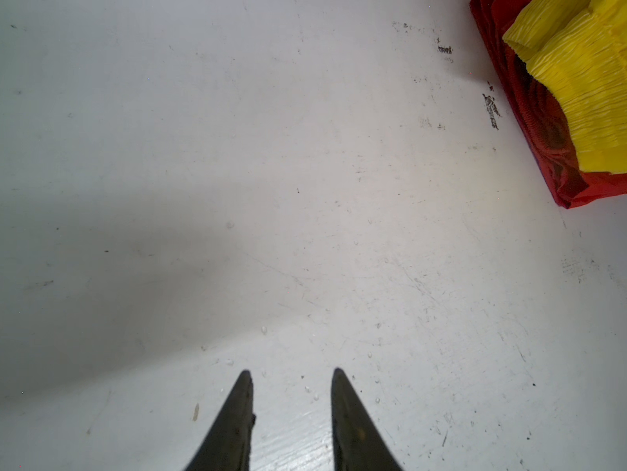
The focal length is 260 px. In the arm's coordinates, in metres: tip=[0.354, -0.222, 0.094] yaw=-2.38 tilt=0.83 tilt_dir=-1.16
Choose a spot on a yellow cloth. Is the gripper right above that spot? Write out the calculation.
Yellow cloth: pixel (591, 48)
Going straight down, the gripper lands at: (242, 353)
Gap right in the picture ~ 0.289 m
Gap up in the picture ~ 0.240 m
Picture right, in the arm's axes = (cos(yaw), sin(yaw)) = (cos(-2.38), sin(-2.38)) = (-0.724, -0.690)
Picture up, in the arm's axes = (-sin(yaw), cos(yaw)) = (0.690, -0.724)
Move = gap right * picture right + gap up * picture up = 0.289 * (-0.724, -0.690) + 0.240 * (0.690, -0.724) = (-0.044, -0.373) m
Target = tip + move = (0.354, -0.222) + (-0.044, -0.373) = (0.310, -0.595) m
Distance to move = sqrt((-0.044)**2 + (-0.373)**2) = 0.376 m
Lined up (within 0.02 m)? 0.376 >= 0.02, so no
